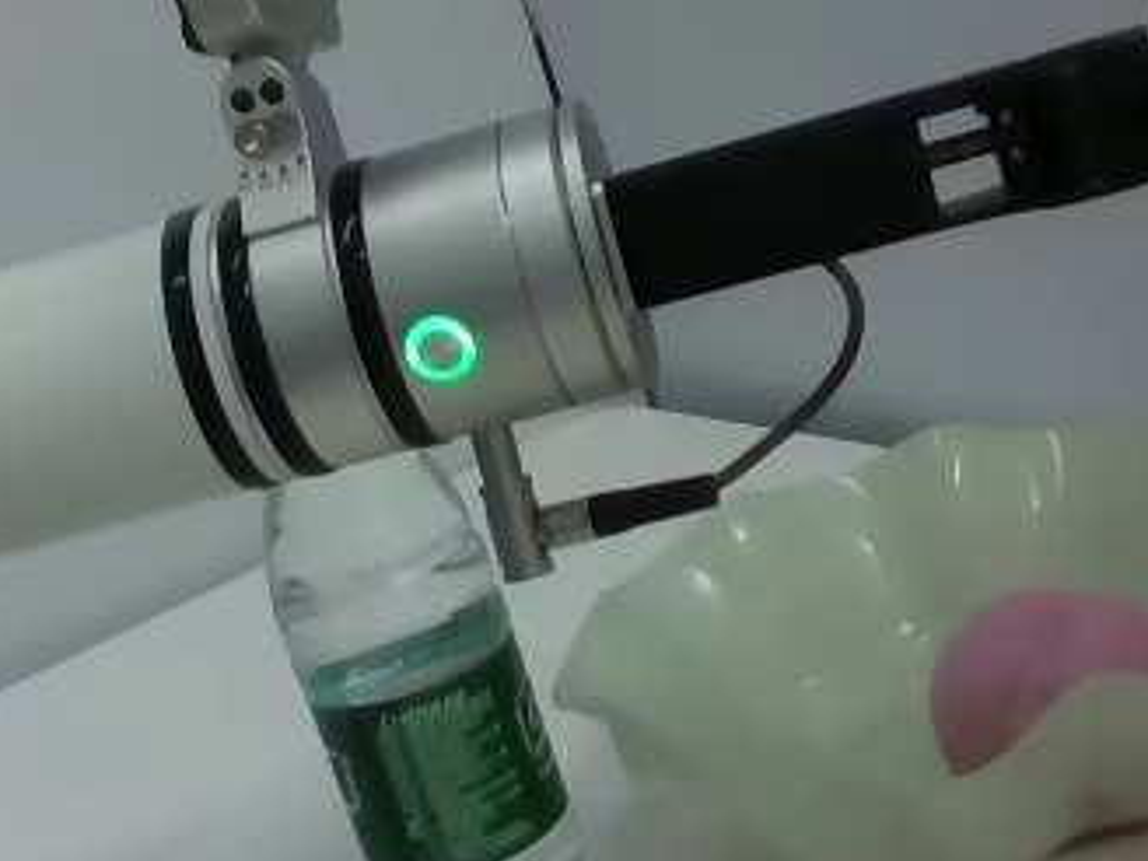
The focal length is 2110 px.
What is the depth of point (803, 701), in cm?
63.2
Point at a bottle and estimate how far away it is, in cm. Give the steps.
Location: (393, 617)
Endpoints: (326, 745), (526, 678)
Size in pixels = √((526 - 326)² + (745 - 678)²) = 211 px
Real size ≈ 5.6 cm
Depth = focal length × real size / size in pixels = 2110 × 5.6 / 211 = 56.0 cm
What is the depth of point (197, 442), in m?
0.419
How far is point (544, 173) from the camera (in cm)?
39.5
